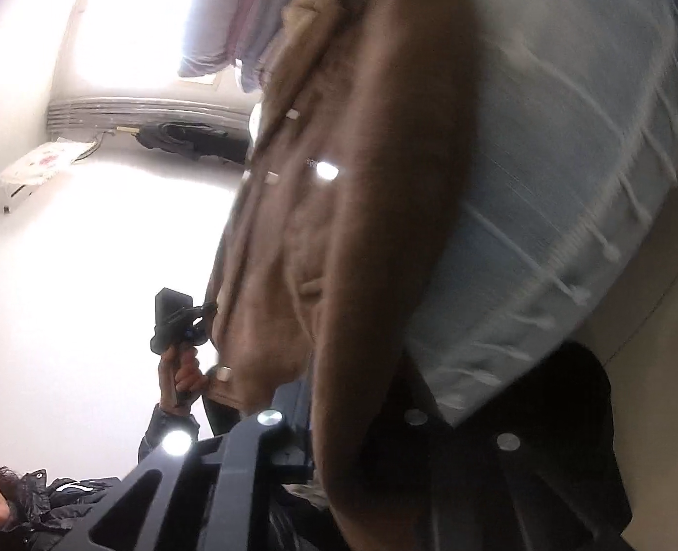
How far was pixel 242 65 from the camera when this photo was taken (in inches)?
30.40

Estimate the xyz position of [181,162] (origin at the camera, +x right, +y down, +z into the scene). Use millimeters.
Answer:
(-1465, -1064, 2410)

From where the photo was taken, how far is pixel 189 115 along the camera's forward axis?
2240mm

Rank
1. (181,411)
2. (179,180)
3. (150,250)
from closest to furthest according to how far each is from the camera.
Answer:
(181,411) < (150,250) < (179,180)

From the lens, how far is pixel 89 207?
156.0 centimetres

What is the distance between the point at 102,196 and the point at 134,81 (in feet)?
4.121

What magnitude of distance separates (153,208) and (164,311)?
5.750 ft

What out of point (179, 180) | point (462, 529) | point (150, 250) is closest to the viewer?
point (462, 529)

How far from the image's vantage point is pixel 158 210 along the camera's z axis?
1.894m

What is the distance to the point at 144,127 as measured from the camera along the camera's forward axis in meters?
2.147

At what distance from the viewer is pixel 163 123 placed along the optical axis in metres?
2.202

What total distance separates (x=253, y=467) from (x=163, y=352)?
58.4cm

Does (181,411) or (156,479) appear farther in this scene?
(181,411)

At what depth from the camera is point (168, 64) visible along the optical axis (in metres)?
1.923

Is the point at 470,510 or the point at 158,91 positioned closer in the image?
the point at 470,510

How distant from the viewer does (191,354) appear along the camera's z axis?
0.556 meters

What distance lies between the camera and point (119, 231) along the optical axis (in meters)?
1.585

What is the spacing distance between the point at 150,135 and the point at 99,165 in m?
0.554

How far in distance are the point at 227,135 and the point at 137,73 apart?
1192mm

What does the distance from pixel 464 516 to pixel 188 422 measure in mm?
631

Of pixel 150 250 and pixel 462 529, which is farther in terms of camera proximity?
pixel 150 250

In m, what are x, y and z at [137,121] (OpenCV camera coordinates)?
(-1.911, -1.481, 2.128)

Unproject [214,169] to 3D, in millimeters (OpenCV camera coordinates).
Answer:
(-1146, -986, 2527)
